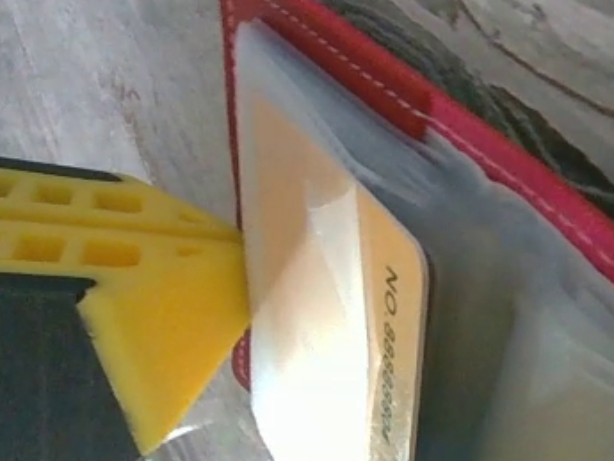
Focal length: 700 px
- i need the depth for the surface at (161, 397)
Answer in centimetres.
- Close to 12.6 cm.
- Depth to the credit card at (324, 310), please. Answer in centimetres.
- The credit card at (324, 310) sits about 9.9 cm away.
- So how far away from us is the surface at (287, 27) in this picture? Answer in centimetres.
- Looks like 10.7 cm.
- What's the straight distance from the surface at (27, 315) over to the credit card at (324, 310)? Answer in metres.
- About 0.046 m, straight-line.
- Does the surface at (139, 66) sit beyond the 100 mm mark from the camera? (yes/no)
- Yes
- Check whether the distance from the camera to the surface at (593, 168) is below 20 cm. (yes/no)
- Yes
